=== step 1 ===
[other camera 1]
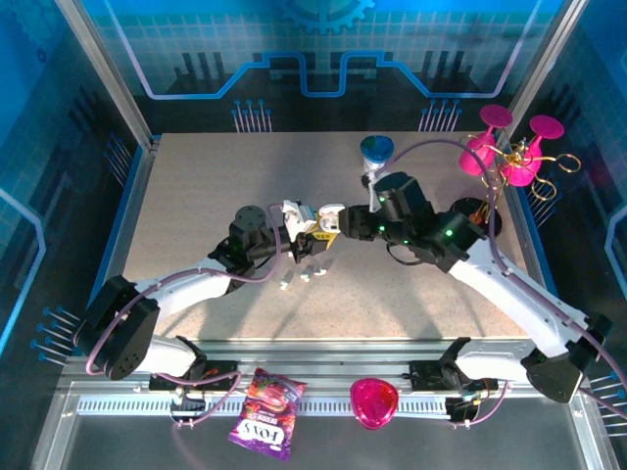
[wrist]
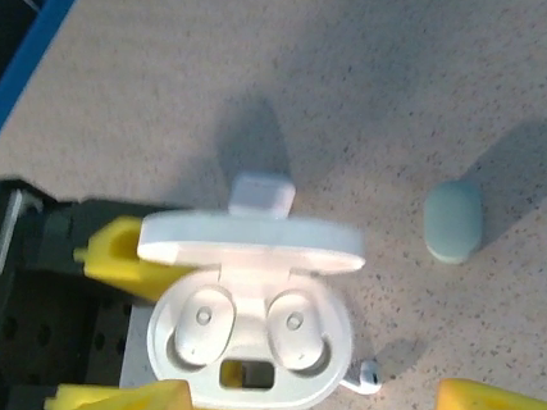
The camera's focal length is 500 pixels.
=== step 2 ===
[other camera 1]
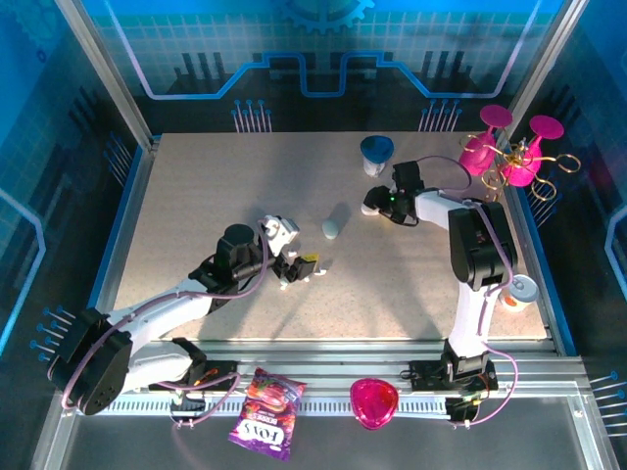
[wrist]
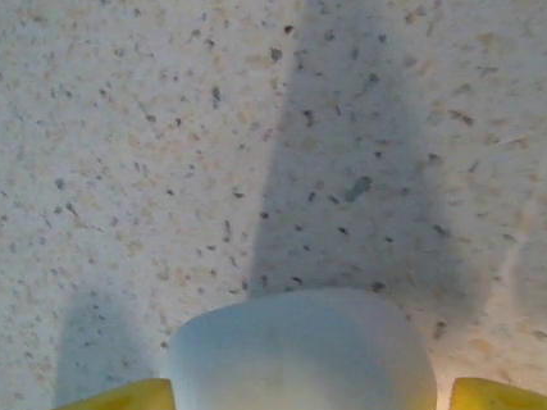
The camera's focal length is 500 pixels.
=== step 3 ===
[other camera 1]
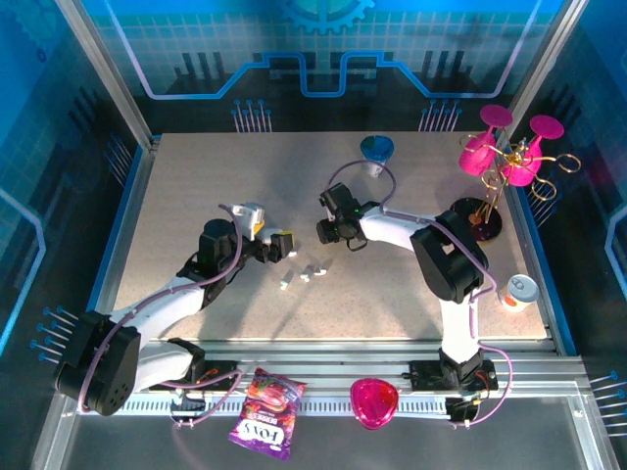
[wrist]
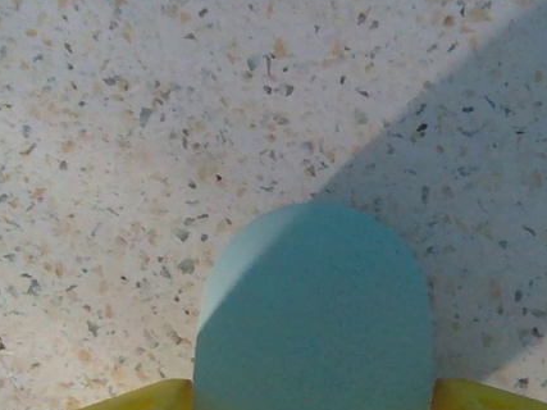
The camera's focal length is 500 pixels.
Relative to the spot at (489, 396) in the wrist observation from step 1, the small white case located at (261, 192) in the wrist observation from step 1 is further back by thirty-five centimetres.
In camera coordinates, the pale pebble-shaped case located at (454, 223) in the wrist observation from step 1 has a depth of thirty-five centimetres.
